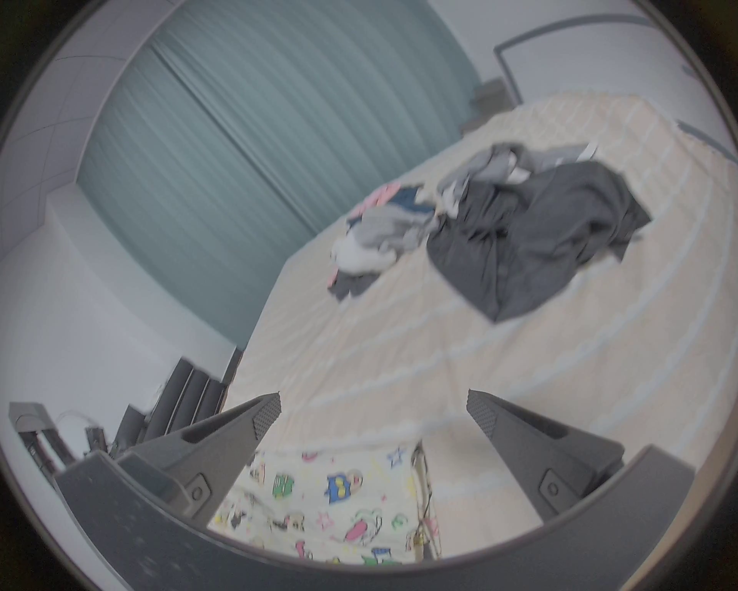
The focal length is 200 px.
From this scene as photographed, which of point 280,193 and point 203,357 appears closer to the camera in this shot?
point 280,193

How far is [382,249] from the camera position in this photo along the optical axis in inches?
17.55

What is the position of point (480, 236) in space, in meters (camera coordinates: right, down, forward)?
(0.202, -0.107, 0.322)

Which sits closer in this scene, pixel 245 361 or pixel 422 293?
pixel 422 293

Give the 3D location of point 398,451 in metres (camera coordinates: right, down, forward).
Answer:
(0.035, 0.180, 0.193)

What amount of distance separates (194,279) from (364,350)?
2038 mm

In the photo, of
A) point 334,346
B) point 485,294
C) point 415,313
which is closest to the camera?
point 485,294

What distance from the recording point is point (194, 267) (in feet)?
4.79

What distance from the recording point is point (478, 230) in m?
0.32

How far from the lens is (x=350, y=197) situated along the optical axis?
138.4 cm

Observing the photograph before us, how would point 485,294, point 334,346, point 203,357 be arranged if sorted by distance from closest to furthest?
point 485,294 → point 334,346 → point 203,357

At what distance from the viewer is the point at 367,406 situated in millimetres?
265

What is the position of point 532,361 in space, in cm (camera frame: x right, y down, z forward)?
(18.0, 7.2, 17.4)

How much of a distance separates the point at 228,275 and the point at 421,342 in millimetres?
1912

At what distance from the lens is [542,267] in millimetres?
192

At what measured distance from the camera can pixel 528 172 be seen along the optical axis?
1.074 ft

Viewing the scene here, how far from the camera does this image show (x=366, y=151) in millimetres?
1204

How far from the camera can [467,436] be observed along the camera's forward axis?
168 mm

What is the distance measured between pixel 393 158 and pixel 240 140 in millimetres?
1086

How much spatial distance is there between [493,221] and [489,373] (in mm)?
249

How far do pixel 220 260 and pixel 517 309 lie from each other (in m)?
2.00

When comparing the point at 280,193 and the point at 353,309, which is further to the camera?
the point at 280,193

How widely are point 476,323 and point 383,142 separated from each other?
1.44 m
